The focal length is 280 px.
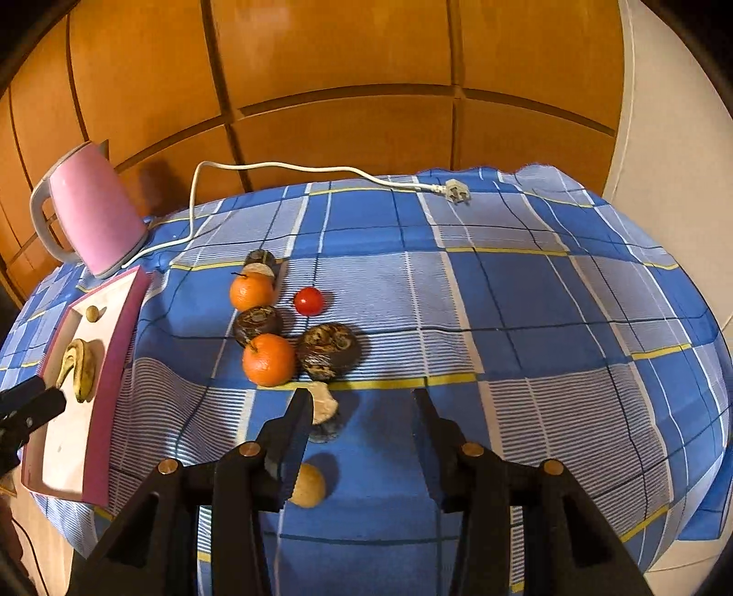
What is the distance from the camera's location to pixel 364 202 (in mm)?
371

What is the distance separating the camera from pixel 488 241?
11.71 inches

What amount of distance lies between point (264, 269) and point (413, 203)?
8.99 inches

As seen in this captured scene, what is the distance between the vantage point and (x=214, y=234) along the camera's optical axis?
36.6cm

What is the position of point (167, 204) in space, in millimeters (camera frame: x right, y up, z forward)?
(-414, 247, 462)

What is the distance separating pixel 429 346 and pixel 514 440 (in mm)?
98

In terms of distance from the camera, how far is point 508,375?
0.19 meters

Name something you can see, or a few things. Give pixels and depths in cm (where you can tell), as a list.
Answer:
- dark mottled fruit (327,350): 19.3 cm
- tan round fruit (308,486): 13.4 cm
- plug (457,191): 35.3 cm
- pink kettle (94,215)
- small red tomato (309,301): 23.5 cm
- blue checked tablecloth (504,293): 24.5 cm

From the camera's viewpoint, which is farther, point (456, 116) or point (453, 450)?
point (456, 116)

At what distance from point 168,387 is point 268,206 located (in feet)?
1.03

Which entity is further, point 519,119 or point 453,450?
point 519,119

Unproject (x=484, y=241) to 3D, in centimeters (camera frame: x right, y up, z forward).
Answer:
(14.5, 9.2, 29.8)

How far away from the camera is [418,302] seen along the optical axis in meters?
0.24

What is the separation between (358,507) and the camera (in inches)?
5.47

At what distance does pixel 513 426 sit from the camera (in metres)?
0.16

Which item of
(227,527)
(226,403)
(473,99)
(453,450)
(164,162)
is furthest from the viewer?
(164,162)

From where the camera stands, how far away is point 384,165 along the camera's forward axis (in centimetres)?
43.8

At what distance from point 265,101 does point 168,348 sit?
1.334ft
